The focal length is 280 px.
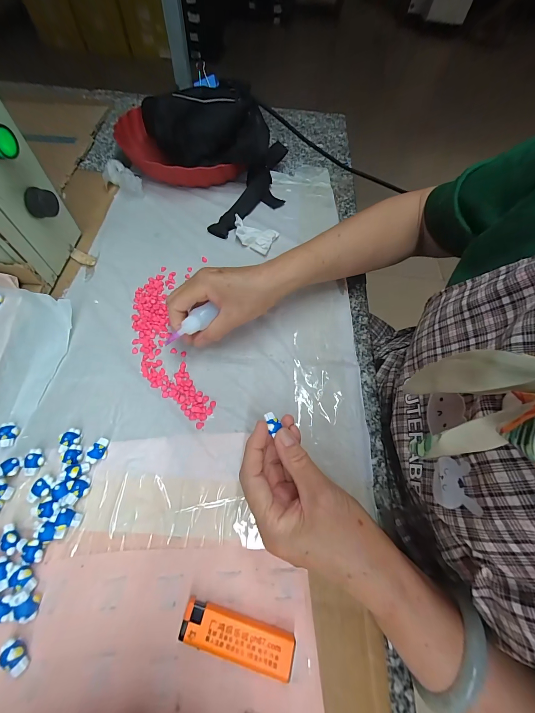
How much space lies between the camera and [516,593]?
0.576ft

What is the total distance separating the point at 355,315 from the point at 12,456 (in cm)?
39.3

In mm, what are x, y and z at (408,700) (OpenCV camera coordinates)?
(100, 242, 234)

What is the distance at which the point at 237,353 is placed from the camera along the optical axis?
32.9 centimetres

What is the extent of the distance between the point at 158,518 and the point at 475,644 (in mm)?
236

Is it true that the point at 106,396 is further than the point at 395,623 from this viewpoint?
Yes

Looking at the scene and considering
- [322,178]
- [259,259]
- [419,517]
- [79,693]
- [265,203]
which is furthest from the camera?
[322,178]

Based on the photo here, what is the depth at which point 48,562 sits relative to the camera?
0.801 ft

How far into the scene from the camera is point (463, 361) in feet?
0.654

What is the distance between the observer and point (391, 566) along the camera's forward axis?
201 mm

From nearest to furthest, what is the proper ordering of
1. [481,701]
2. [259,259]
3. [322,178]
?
[481,701] < [259,259] < [322,178]

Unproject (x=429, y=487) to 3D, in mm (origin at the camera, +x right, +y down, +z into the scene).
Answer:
(119, 93, 224)

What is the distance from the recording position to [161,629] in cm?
23.3

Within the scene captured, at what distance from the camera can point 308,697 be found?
224 millimetres

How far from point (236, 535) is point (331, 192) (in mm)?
515

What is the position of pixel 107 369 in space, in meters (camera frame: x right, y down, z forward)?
(-0.175, 0.011, 0.311)

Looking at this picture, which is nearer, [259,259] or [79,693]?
[79,693]

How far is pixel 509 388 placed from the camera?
173 millimetres

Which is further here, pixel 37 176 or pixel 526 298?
pixel 37 176

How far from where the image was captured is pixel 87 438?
28.3 centimetres

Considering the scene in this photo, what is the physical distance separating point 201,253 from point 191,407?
8.58 inches

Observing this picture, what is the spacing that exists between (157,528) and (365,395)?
0.236 meters

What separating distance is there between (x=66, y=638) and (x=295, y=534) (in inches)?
7.34
